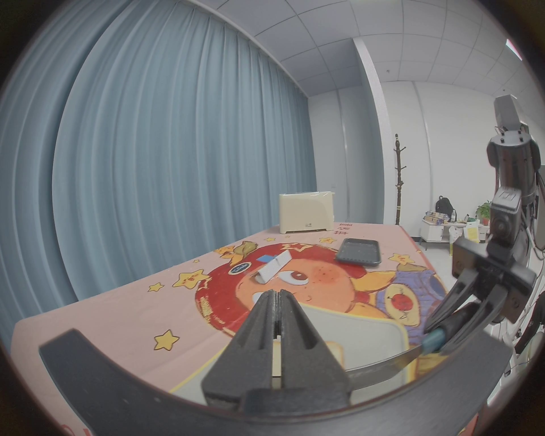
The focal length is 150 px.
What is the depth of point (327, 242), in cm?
46.1
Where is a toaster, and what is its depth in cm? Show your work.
Position in the image: (303, 211)
Edge pixels: (279, 214), (333, 210)
Size in pixels = √((333 - 279)² + (214 - 210)²) = 54 px
Actual size ≈ 22.2 cm
Distance from the camera = focal length · actual size / size in pixels = 150 · 22.2 / 54 = 61.7 cm
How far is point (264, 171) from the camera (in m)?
1.448
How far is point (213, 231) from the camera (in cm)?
103.7
